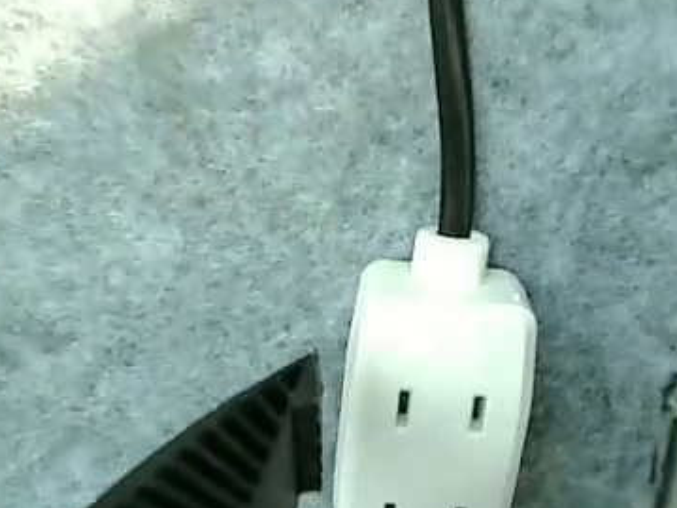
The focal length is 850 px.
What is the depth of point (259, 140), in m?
0.130
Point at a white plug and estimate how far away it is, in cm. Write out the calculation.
Position in the image: (440, 354)
Edges: (343, 385), (530, 405)
Size in the image = sqrt((530 - 343)^2 + (405 - 385)^2) = 188 px
Actual size ≈ 2.9 cm
Depth = focal length * actual size / size in the image = 850 * 2.9 / 188 = 13.1 cm
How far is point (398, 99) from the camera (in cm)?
12.7
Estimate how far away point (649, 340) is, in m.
0.149
